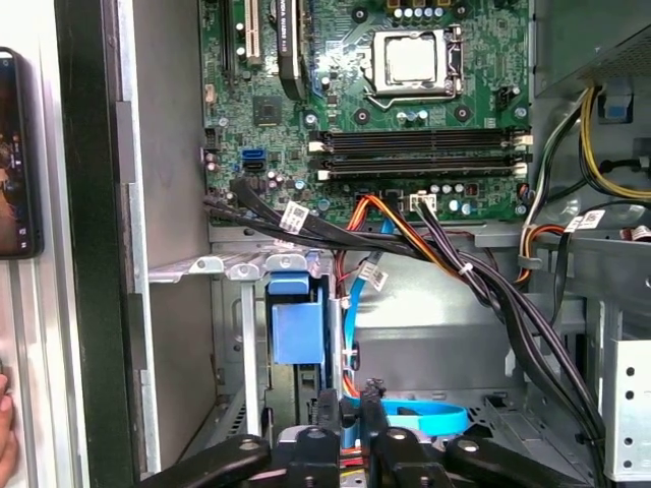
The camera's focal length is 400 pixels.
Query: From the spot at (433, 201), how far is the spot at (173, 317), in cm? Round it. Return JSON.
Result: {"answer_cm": 19}
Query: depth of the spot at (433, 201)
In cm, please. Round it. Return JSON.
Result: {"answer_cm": 28}
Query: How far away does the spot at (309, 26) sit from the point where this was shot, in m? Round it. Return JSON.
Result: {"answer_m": 0.26}
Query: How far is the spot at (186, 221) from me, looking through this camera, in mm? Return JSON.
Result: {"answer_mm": 271}
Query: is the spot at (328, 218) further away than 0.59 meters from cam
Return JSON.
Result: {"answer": false}
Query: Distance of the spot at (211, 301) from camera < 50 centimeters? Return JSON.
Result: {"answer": true}
